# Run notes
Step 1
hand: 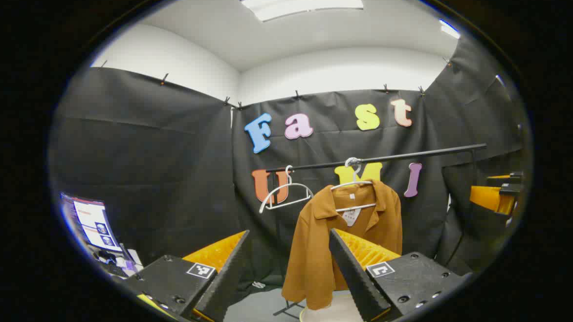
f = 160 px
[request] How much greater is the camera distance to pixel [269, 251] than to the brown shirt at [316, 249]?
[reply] About 683 mm
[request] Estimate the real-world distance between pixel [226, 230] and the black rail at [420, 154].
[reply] About 1246 mm
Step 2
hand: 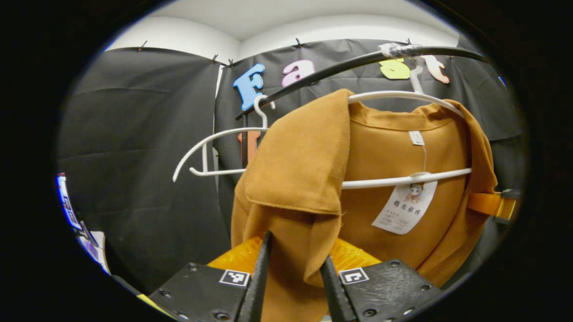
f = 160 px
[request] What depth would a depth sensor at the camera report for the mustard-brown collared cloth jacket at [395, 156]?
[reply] About 124 mm
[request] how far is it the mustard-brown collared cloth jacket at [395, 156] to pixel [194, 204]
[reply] About 907 mm
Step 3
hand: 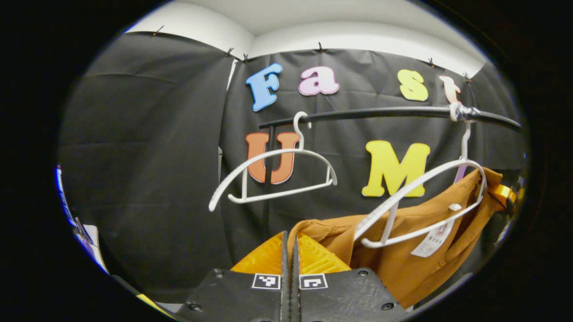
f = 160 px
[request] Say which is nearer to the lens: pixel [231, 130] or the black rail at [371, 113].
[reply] The black rail at [371, 113]
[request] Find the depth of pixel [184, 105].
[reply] About 648 mm
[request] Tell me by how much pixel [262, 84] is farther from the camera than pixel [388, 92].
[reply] About 222 mm
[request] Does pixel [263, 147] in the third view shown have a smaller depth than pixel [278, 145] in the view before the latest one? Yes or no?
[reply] No
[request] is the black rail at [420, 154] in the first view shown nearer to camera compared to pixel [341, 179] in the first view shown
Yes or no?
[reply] Yes
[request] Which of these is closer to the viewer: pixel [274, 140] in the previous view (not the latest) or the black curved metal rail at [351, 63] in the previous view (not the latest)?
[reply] Pixel [274, 140] in the previous view (not the latest)
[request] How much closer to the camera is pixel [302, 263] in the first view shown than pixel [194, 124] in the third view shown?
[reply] 291 mm
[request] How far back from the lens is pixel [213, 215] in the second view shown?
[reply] About 801 mm
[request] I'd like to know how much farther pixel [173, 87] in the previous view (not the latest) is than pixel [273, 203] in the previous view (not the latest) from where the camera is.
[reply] About 555 mm
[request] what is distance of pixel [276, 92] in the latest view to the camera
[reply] About 815 mm
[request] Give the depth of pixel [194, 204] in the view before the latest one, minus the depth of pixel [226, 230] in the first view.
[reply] -275 mm
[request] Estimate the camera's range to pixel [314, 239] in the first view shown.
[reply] About 425 mm
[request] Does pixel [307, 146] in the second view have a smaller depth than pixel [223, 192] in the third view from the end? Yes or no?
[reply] Yes
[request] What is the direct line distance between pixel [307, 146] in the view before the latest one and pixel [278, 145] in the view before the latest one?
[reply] About 23 mm
